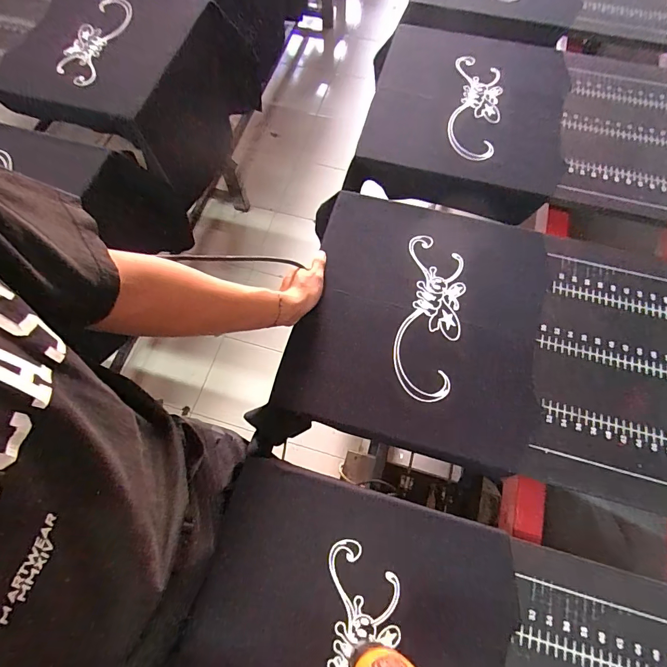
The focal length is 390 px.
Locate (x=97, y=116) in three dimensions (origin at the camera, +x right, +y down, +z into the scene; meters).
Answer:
(-0.532, -0.490, 0.892)

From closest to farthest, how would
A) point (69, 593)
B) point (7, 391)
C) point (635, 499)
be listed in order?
point (7, 391)
point (69, 593)
point (635, 499)

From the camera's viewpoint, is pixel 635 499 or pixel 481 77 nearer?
pixel 635 499

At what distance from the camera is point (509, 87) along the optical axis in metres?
0.802

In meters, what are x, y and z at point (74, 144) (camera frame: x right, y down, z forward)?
(-0.537, -0.391, 0.817)

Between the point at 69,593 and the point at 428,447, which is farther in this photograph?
the point at 428,447

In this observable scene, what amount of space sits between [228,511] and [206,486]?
0.051m

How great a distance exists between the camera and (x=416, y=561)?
1.620ft

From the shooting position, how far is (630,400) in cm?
56.5

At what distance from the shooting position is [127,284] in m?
0.390

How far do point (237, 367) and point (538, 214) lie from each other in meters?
1.212

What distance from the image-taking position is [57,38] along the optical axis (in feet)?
3.052

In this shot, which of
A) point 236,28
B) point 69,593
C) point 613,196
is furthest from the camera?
point 236,28

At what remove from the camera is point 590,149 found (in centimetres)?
74.8

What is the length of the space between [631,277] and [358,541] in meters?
0.595

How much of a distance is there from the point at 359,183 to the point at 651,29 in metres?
0.758

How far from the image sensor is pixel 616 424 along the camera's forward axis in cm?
55.3

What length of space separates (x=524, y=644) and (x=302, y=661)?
0.854ft

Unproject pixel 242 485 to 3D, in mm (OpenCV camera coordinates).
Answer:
(-123, 207, 535)

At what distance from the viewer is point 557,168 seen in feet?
2.424

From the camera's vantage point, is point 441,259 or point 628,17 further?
point 628,17

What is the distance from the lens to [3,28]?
1.002 metres

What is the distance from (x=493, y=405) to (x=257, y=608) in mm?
405
